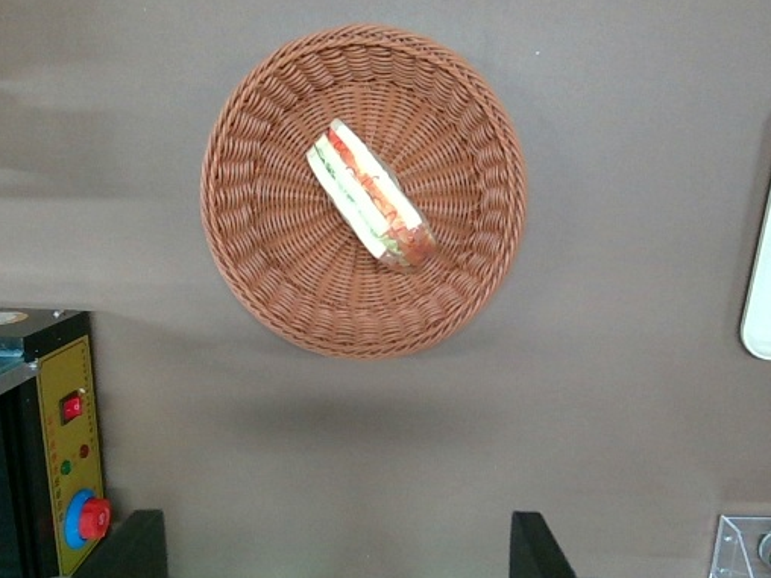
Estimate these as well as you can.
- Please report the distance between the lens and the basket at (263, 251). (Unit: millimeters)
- About 581 millimeters.
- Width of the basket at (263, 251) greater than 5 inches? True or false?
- True.
